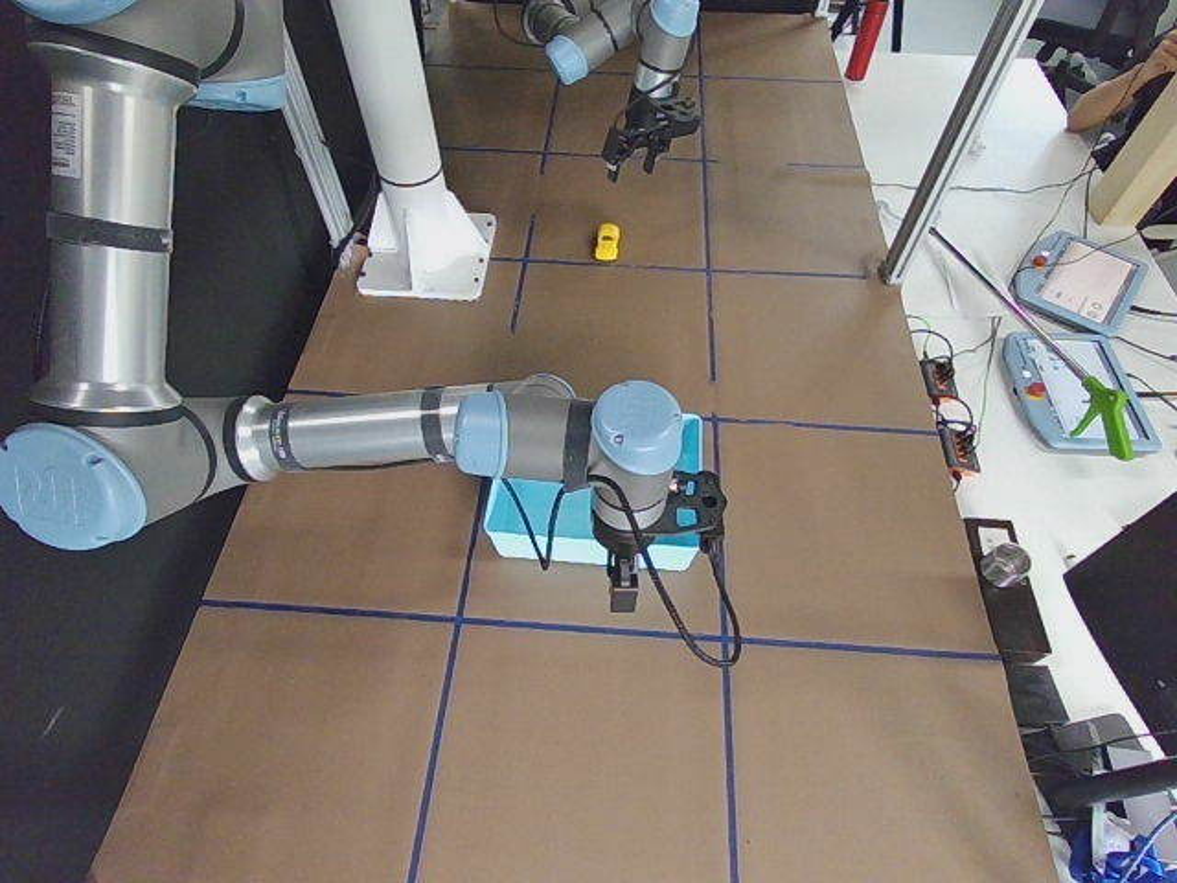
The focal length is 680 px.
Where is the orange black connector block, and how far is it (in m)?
(959, 440), 1.288 m
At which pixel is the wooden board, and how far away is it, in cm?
(1142, 166), 160.0 cm
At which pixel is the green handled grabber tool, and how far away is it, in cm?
(1109, 401), 124.2 cm
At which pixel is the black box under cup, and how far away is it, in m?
(1016, 620), 1.060 m
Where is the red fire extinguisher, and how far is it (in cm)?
(870, 26), 199.1 cm
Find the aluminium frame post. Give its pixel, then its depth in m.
(957, 146), 1.174 m
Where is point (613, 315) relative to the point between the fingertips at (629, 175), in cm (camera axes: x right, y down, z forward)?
-3.0, 26.2, 6.3
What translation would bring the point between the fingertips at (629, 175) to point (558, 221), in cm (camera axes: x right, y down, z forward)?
-15.0, 1.7, 23.5
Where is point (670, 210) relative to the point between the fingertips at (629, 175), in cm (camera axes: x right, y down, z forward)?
11.1, -1.6, 26.0
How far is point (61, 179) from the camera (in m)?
0.54
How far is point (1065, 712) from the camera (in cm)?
102.6
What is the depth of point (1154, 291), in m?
1.58
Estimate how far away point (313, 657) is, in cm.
99.2
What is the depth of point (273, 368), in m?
1.42
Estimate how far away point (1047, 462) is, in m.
1.31
